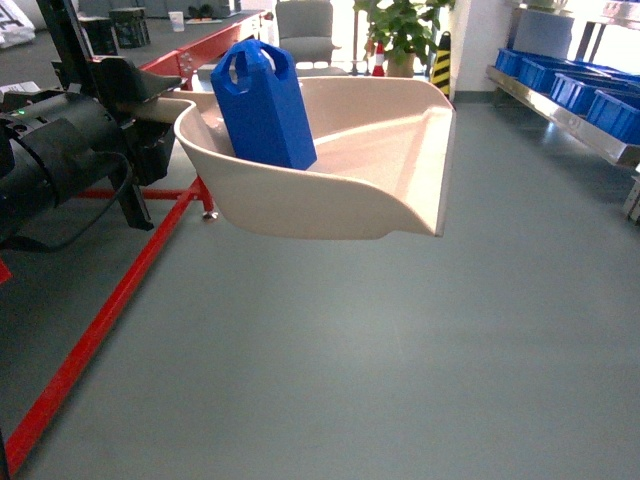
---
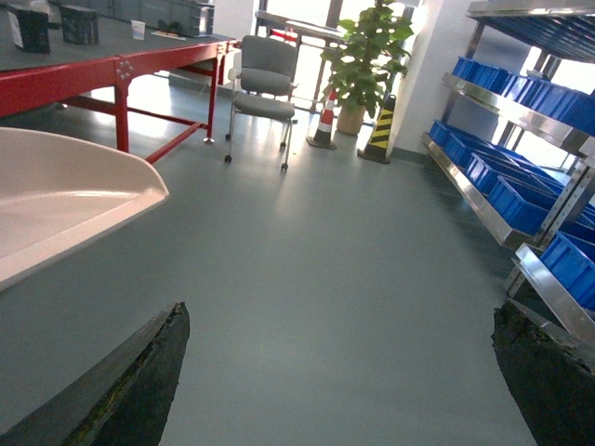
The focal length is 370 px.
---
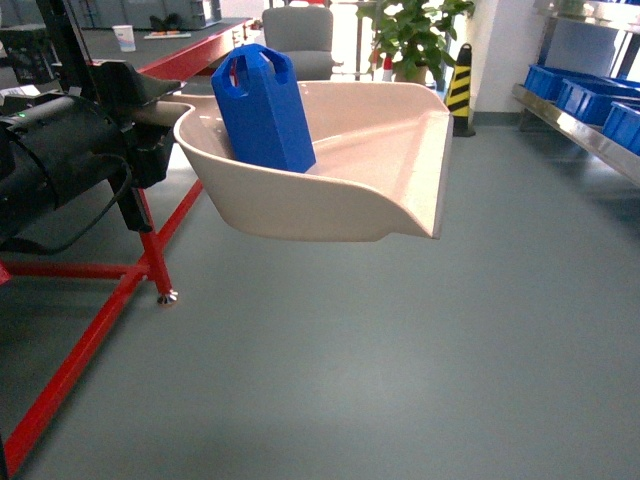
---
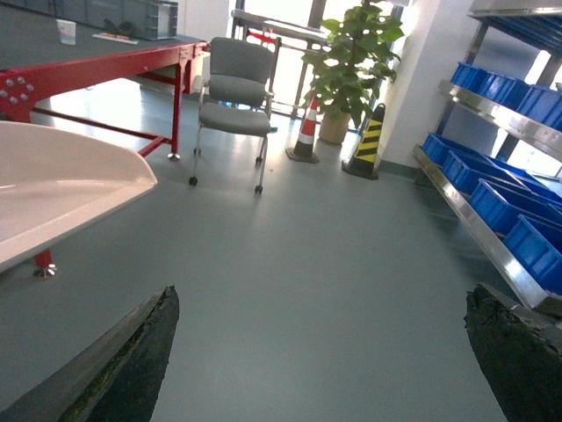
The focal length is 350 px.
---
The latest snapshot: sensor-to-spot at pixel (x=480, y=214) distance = 208.2 cm
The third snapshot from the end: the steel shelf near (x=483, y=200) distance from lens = 239.7 cm
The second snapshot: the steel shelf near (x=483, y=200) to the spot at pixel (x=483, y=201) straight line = 0.7 cm
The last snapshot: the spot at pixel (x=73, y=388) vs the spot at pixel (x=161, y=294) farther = the spot at pixel (x=161, y=294)
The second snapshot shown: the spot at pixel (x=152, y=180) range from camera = 32.2 cm
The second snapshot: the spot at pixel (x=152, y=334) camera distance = 8.3 cm
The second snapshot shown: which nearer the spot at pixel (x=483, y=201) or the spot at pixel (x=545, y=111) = the spot at pixel (x=545, y=111)
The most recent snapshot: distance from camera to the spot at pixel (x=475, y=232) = 206.2 cm
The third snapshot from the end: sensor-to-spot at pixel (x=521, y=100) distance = 227.0 cm
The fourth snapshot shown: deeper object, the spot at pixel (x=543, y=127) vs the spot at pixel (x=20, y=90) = the spot at pixel (x=543, y=127)
